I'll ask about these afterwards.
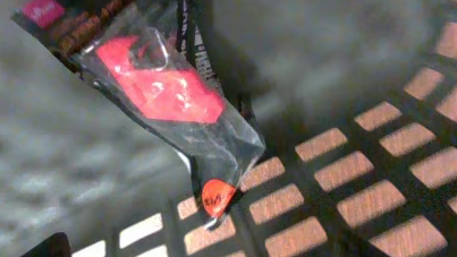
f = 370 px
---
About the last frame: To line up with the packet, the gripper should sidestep left.
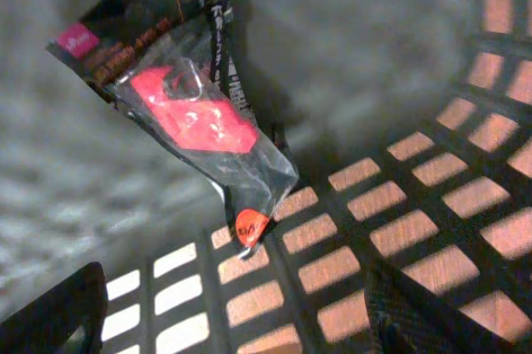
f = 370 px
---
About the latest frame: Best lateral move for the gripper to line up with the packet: left.
